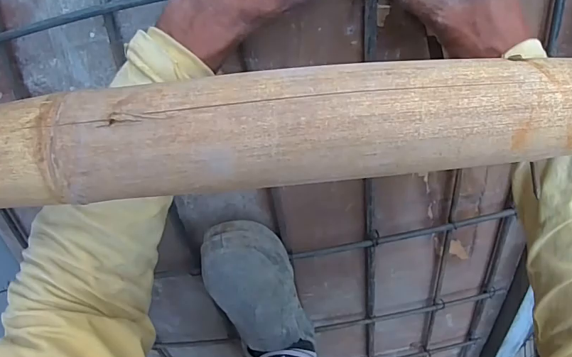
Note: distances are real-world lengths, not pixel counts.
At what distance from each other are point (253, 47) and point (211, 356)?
0.514 metres

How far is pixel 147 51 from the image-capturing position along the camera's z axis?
0.252m

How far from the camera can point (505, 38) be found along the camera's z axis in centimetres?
23.8

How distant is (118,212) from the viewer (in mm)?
252

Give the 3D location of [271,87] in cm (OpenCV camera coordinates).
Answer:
(-0.6, -3.5, 16.6)

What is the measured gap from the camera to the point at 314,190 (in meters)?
0.488

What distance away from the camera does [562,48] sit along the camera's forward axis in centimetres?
37.8

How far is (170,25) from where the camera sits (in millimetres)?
258

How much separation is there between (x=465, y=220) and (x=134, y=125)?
1.481 ft

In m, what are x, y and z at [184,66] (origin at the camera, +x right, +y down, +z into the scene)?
(-0.062, -0.064, 0.249)

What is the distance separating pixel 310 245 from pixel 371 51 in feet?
0.829

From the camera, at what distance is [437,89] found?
0.540 ft

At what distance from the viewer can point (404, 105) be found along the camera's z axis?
16.3 centimetres

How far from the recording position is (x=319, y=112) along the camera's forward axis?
16.2cm

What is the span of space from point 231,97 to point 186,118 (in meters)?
0.019

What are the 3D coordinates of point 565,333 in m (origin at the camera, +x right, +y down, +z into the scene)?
(0.185, 0.114, 0.243)
